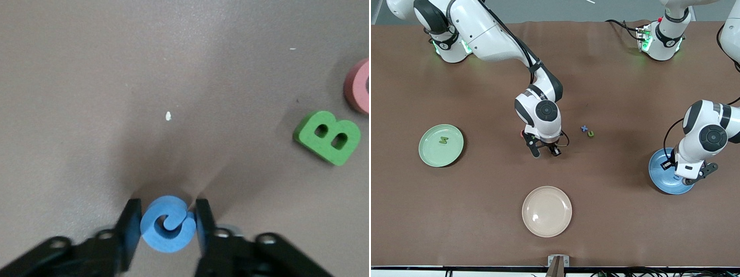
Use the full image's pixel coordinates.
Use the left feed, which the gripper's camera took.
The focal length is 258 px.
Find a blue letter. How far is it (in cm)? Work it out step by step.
Position in the image: (167, 224)
Edge pixels: (148, 205), (187, 244)
Span in pixels = √((187 - 148)² + (244 - 205)²) = 55 px
Actual span ≈ 3.2 cm
Distance from the camera = focal length × actual span / span in pixels = 258 × 3.2 / 55 = 15.0 cm
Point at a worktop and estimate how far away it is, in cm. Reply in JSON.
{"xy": [171, 57], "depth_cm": 14.8}
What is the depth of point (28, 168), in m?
0.157
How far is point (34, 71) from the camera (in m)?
0.151
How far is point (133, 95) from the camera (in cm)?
15.1
